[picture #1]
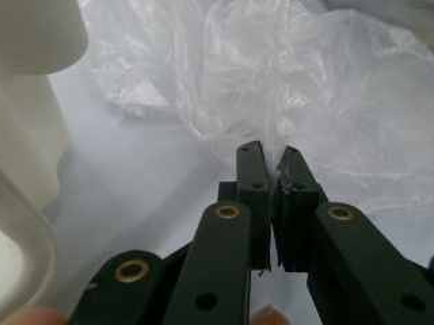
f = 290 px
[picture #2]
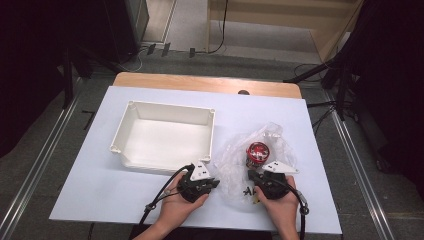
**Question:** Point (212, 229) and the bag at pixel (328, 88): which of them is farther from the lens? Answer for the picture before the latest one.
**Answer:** Looks like the bag at pixel (328, 88).

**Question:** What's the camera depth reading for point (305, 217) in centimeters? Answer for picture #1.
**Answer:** 8 cm.

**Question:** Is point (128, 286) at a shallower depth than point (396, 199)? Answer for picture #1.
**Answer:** Yep

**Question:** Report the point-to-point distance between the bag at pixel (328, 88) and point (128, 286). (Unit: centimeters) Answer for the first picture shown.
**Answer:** About 13 cm.

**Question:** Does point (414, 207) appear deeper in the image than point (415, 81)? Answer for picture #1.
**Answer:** Nope

